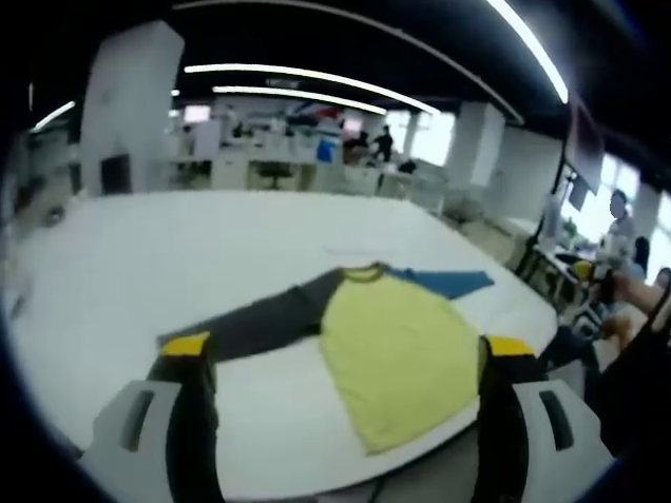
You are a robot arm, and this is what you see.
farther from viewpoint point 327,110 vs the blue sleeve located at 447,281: Point 327,110.
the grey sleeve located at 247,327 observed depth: 37.8 cm.
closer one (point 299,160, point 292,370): Point 292,370.
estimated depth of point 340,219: 91.9 cm.
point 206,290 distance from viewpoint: 43.4 cm.
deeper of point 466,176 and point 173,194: Point 466,176.
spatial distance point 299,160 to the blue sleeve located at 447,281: 227.7 cm.
